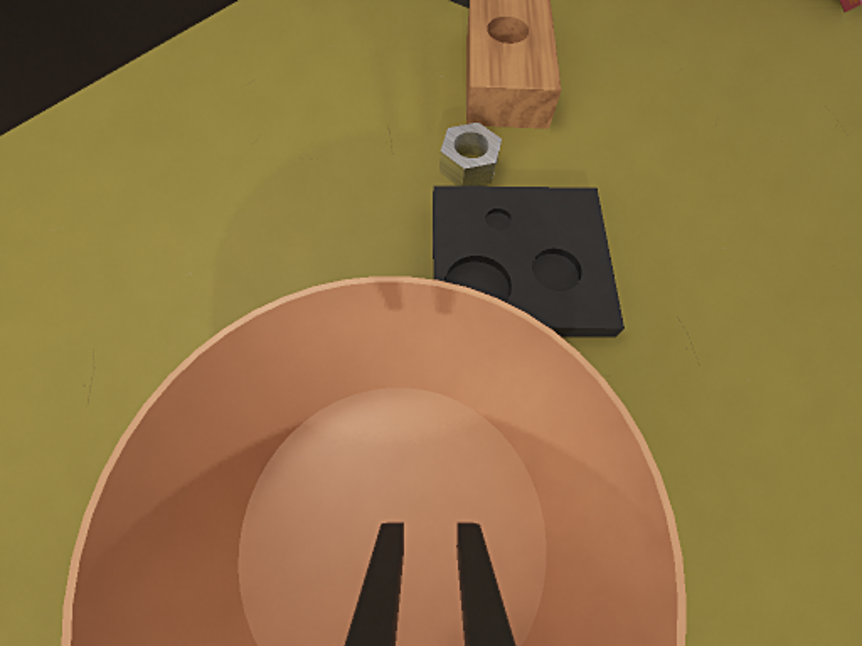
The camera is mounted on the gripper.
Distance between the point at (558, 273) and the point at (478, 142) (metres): 0.095
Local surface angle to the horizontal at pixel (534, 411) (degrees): 71
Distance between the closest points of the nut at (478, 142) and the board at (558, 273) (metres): 0.007
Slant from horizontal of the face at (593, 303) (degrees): 0
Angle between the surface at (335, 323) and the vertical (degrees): 12
